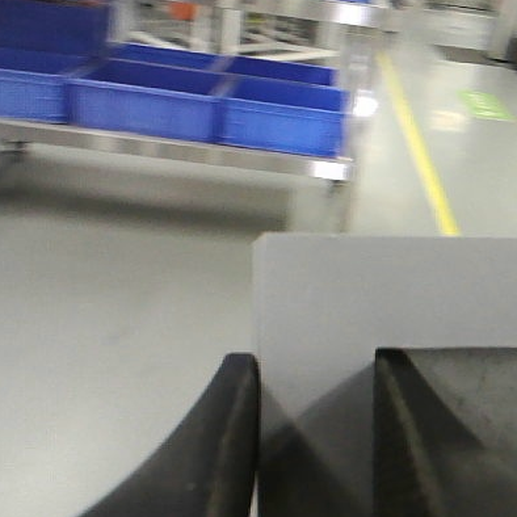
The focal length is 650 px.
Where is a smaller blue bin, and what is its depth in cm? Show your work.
Position in the image: (274, 116)
Opposite edges: (225, 109), (343, 124)
Size in the image = √((343 - 225)² + (124 - 109)²) = 119 px
Physical size ≈ 38.9 cm
Depth = focal length × physical size / size in the image = 650 × 38.9 / 119 = 212.5 cm
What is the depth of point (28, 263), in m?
2.072
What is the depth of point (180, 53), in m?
2.525
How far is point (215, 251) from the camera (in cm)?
229.6
